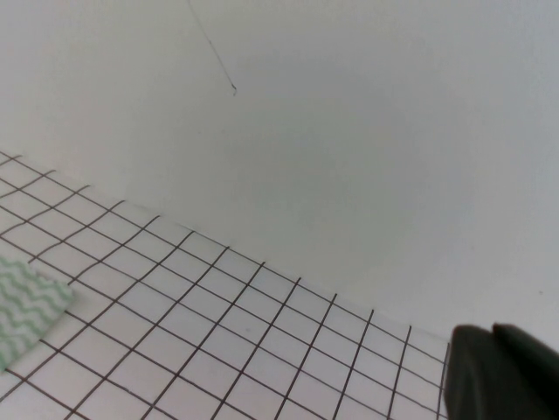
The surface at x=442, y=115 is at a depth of 463 mm.
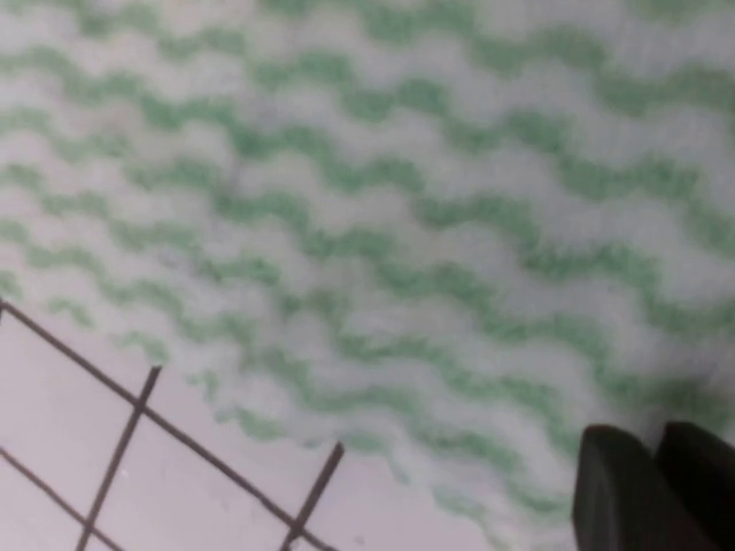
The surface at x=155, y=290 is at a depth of 159 mm.
